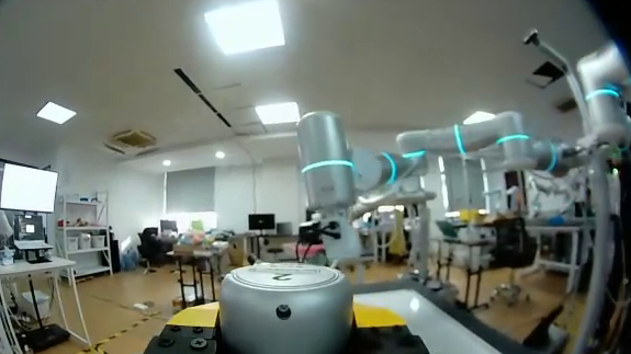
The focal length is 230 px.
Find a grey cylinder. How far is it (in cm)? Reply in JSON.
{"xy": [325, 153], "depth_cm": 41.5}
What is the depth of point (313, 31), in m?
1.66
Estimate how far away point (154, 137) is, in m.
3.61
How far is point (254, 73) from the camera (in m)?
2.31
